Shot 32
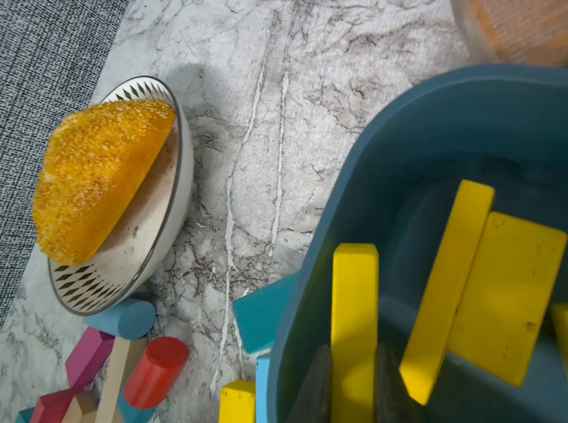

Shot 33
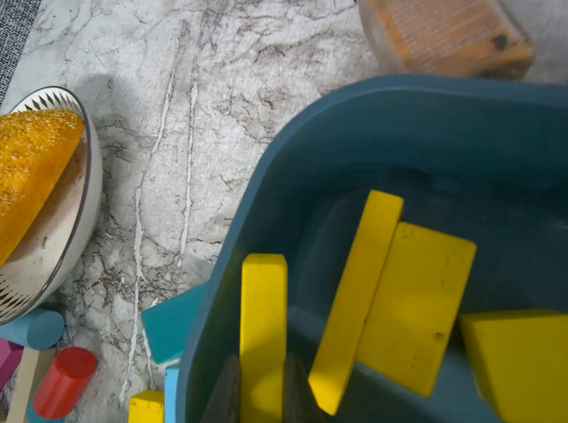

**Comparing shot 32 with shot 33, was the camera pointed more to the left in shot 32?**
yes

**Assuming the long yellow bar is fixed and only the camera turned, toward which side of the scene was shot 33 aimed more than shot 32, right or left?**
right

